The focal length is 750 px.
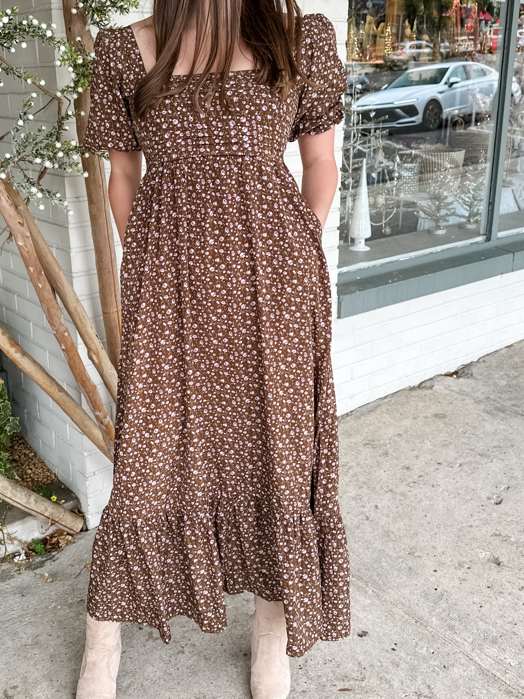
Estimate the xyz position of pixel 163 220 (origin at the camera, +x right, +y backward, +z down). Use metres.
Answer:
(-0.21, -1.55, -0.27)

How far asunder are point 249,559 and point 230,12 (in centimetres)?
122

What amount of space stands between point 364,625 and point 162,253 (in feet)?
3.93

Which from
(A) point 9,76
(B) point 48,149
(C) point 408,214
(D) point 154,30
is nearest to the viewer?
(D) point 154,30

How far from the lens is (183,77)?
148 centimetres

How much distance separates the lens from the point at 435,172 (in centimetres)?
365

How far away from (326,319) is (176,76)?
62 cm

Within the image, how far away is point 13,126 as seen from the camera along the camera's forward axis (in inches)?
90.5

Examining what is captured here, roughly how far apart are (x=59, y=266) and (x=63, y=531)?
3.01 feet

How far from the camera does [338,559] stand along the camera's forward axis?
1801mm

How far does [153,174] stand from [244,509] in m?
0.79

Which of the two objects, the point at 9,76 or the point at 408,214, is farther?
the point at 408,214

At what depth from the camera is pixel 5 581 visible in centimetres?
226

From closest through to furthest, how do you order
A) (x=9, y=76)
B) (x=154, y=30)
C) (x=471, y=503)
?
(x=154, y=30) → (x=9, y=76) → (x=471, y=503)

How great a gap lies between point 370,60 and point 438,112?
1.71ft

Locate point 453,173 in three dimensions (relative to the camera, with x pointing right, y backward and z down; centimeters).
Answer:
(95, -373, -88)

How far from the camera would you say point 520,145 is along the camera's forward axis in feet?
13.3

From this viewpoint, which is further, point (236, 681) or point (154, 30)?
point (236, 681)

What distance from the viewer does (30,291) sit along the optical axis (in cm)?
251

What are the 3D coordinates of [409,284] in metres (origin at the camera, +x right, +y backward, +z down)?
(0.63, -3.26, -0.28)

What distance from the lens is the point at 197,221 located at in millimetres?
1543

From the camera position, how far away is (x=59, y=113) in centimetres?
196

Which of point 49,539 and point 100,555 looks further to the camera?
point 49,539
